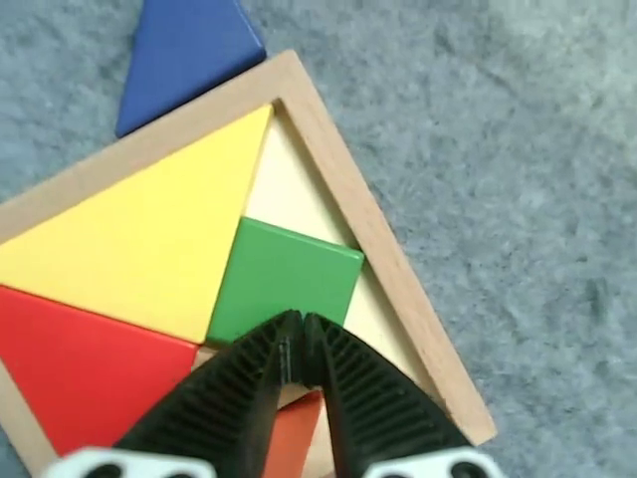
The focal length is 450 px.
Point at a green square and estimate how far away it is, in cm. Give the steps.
Location: (284, 279)
Edges: (223, 278), (345, 314)
Apparent span = sqrt((345 - 223)**2 + (314 - 278)**2) = 127 px
True span ~ 3.5 cm
Distance from the camera = focal length * true span / apparent span = 450 * 3.5 / 127 = 12.4 cm
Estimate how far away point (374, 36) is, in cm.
13.1
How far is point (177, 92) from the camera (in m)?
0.121
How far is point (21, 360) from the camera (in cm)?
12.1
